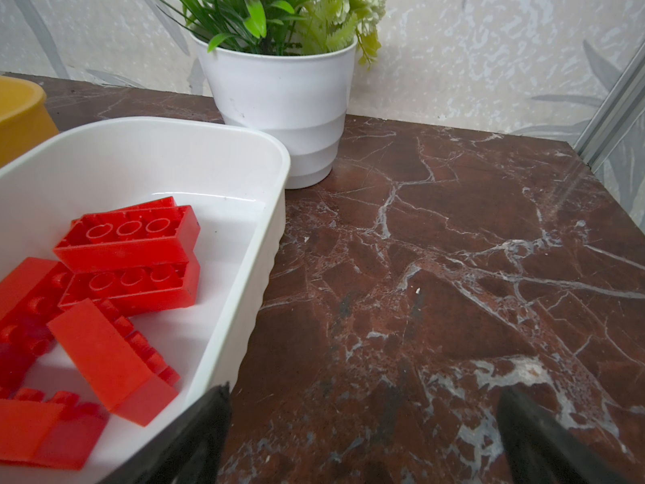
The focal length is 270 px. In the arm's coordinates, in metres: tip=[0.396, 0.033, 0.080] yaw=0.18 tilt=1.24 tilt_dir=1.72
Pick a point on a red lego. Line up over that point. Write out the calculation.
Red lego: at (126, 372)
Where the gripper would land: (346, 445)
Error right in the image ≈ -0.108 m
Error up in the image ≈ 0.022 m
Image right, in the arm's axes = (cos(yaw), sin(yaw)) = (cos(0.18), sin(0.18)) = (0.984, 0.179)
Image up, in the arm's axes = (-sin(yaw), cos(yaw)) = (-0.179, 0.984)
Move = error right · image right + error up · image up = -0.108 · (0.984, 0.179) + 0.022 · (-0.179, 0.984) = (-0.110, 0.002) m
Goal = tip + move = (0.396, 0.033) + (-0.110, 0.002) = (0.286, 0.035) m
Distance to move = √((-0.110)² + 0.002²) = 0.110 m
Already lined up (within 0.02 m)? 0.110 ≥ 0.02, so no
